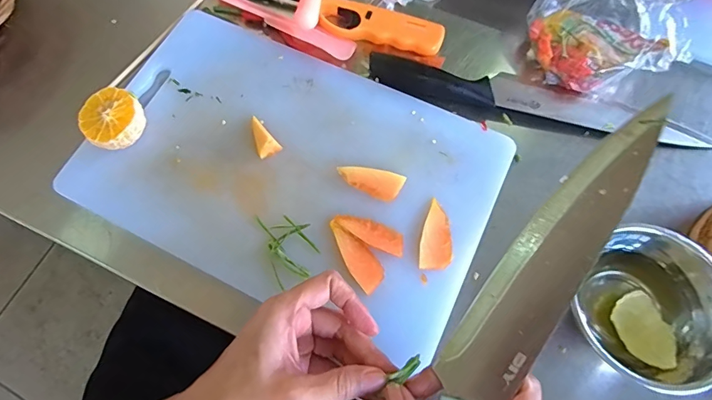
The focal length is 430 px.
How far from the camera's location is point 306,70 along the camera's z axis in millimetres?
416

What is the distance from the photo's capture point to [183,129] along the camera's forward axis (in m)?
0.389

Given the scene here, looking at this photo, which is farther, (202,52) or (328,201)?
(202,52)

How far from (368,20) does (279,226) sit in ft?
0.760

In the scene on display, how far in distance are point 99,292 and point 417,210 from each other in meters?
1.100

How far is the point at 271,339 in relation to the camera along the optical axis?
0.255 m

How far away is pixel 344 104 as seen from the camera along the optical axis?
1.331ft

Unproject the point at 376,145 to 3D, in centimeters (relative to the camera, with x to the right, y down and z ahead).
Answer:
(1.7, -4.9, 39.1)

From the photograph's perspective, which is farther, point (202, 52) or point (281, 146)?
point (202, 52)

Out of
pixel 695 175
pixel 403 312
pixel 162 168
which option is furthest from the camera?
pixel 695 175

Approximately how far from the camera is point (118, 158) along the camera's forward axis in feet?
1.231

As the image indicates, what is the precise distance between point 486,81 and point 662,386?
273 millimetres

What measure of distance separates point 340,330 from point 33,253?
4.274ft

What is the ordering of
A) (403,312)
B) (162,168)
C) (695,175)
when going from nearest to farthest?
(403,312), (162,168), (695,175)

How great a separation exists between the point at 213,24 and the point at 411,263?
0.318m

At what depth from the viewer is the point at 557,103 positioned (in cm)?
42.4

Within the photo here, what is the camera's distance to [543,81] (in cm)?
43.7

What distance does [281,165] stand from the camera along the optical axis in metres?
0.382

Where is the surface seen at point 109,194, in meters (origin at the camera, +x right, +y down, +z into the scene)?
(-0.216, -0.004, 0.360)

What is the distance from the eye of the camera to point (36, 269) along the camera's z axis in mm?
1128

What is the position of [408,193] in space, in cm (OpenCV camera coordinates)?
(4.3, -0.6, 37.6)

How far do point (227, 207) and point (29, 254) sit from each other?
119.0 cm
